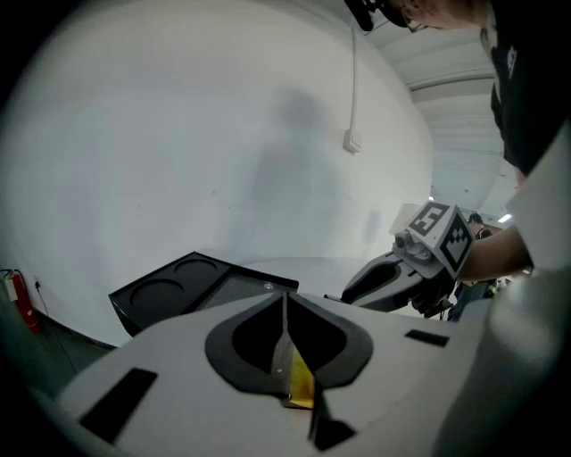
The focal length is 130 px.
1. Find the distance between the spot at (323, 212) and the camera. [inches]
23 in
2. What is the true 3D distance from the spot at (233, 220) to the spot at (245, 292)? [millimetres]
281 mm
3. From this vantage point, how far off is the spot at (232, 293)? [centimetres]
21 cm
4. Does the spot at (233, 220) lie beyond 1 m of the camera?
nope
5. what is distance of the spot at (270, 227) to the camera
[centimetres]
50 cm
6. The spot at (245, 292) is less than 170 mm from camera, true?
nope
